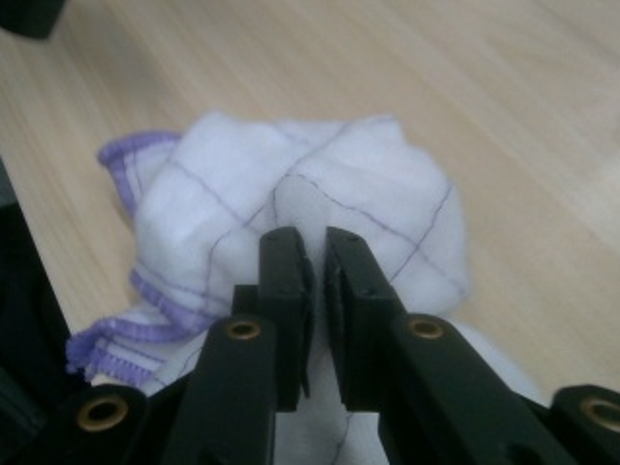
Q1. What distance separates the spot at pixel (572, 262) from the camera, in centimetres? Round it.
A1. Roughly 17 cm from the viewpoint.

Q2. How far is the spot at pixel (535, 74) from me, looking through this camera, in centimetres? Round it.
A2. Roughly 23 cm.

Q3. How far back from the lens is the spot at pixel (39, 386), in centimetres? Round it.
A3. That's 26 cm.

Q4. Estimate the distance between the camera and the spot at pixel (338, 80). In centimetres, please. Round it.
A4. It's 21 cm away.

Q5. Which of these is closer to the viewer: the spot at pixel (586, 107) or the spot at pixel (324, 340)?
A5. I'd say the spot at pixel (324, 340).

Q6. If I'm looking through this camera, how far away is the spot at pixel (45, 163), in centimetres? Round it.
A6. Around 16 cm.

